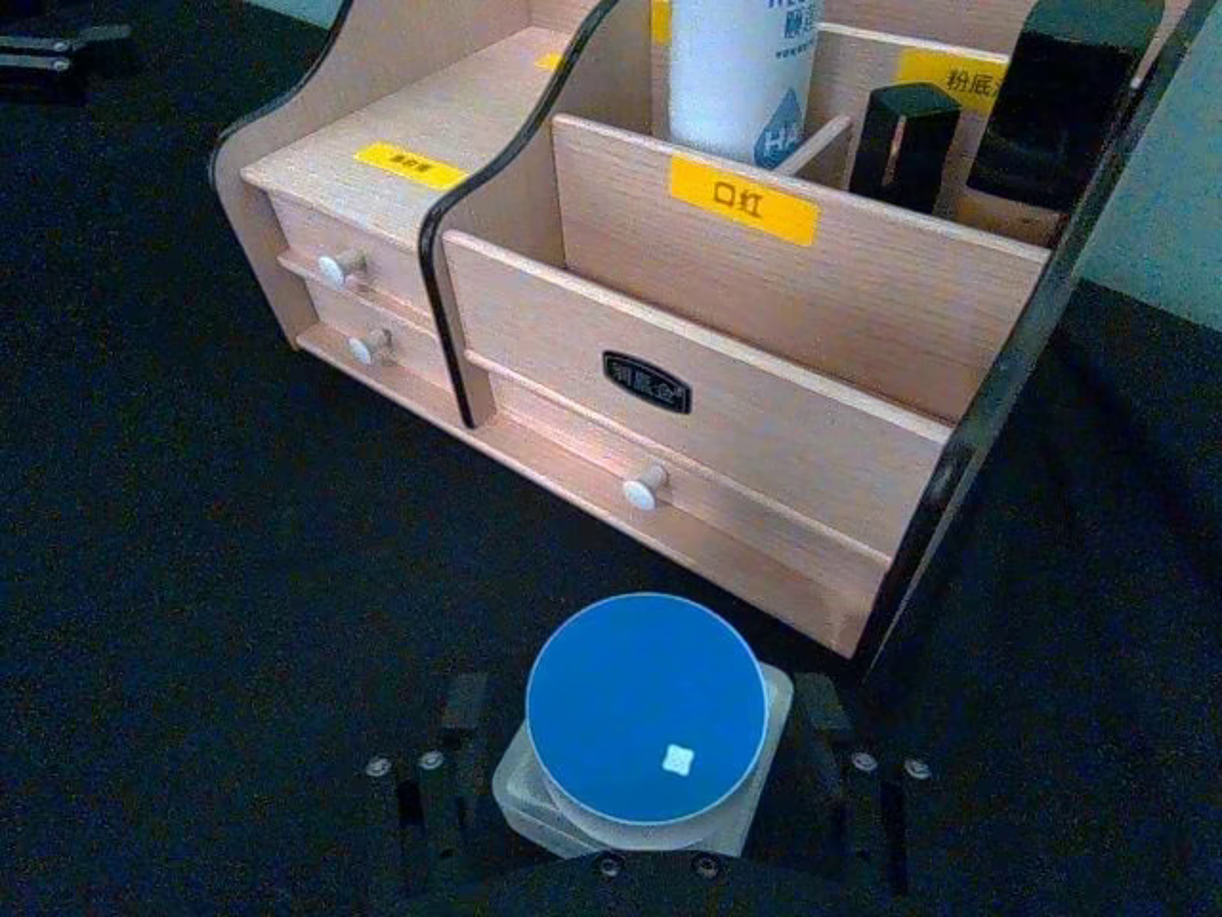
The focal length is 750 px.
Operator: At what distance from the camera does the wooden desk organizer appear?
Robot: Around 24.3 cm
